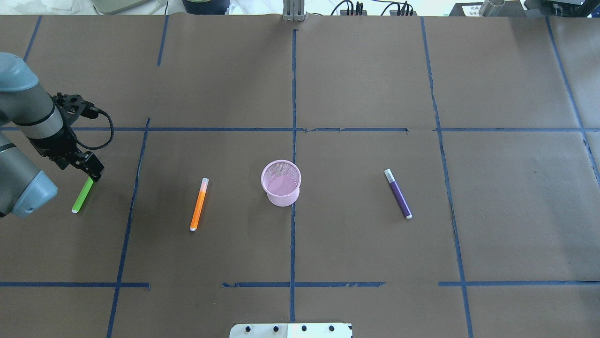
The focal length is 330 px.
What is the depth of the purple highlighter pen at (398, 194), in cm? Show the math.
True span ≈ 13.6 cm
Edges: (386, 169), (409, 218)
Span in the image = √((409 − 386)² + (218 − 169)²) = 54 px
Distance = focal length × true span / span in the image = 330 × 13.6 / 54 = 83.1 cm
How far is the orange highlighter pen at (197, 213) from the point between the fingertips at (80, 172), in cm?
30.2
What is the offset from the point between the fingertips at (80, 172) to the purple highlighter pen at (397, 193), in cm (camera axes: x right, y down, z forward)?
78.3, 5.2, 2.3
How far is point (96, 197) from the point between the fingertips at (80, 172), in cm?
7.1
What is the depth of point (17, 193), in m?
0.54
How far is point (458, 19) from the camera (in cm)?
103.6
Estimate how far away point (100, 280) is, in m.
0.76
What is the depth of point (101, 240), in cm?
78.8
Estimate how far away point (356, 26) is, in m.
1.03
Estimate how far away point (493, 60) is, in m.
0.98
